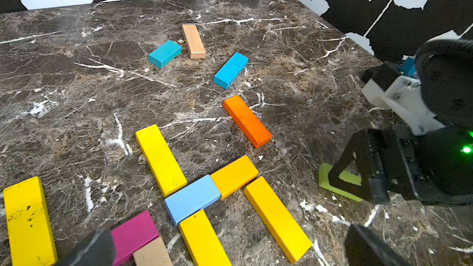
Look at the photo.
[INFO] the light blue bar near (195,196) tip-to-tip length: 6.0 centimeters
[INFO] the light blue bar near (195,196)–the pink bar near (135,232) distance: 6.9 centimeters
